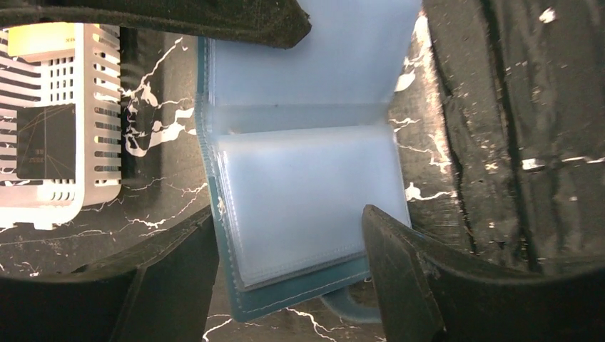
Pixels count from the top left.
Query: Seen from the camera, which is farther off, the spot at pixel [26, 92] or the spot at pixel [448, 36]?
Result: spot at pixel [26, 92]
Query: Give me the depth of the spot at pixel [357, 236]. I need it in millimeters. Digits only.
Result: 141
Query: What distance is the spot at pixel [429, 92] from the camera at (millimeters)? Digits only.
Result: 171
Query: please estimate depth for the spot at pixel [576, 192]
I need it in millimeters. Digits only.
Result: 156
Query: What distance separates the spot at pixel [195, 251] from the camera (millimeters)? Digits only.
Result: 110
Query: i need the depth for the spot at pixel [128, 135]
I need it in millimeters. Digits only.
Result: 226
